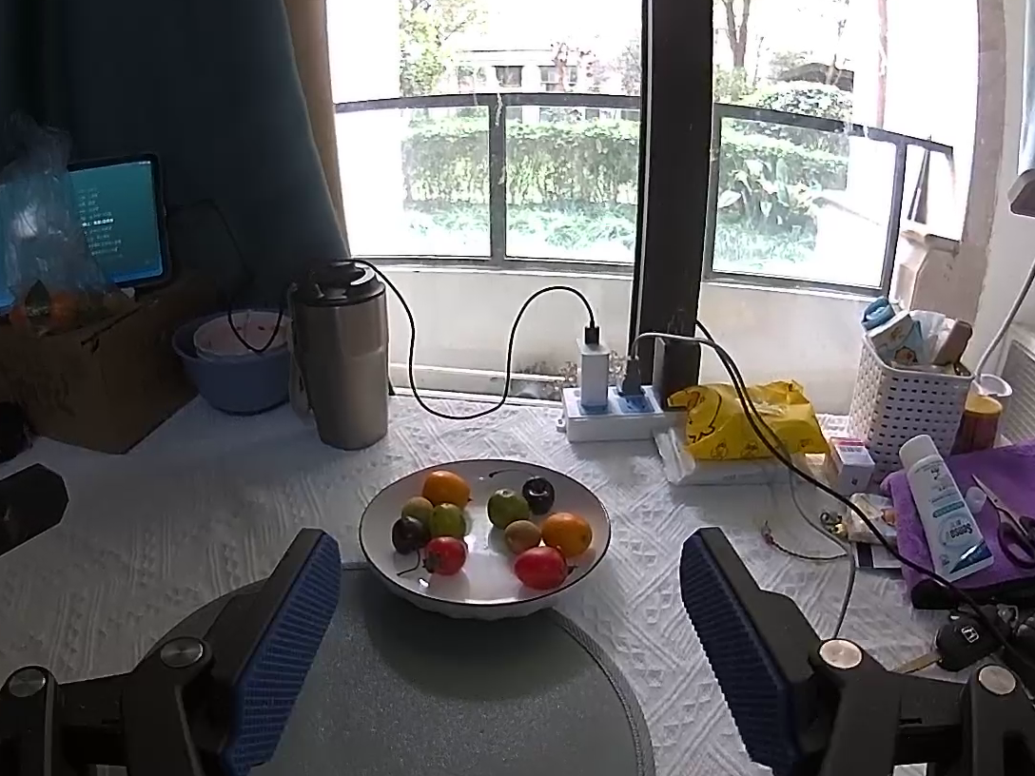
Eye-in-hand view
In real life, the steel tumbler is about 18 centimetres long.
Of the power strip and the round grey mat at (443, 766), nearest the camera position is the round grey mat.
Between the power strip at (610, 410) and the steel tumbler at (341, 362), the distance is 26 centimetres.
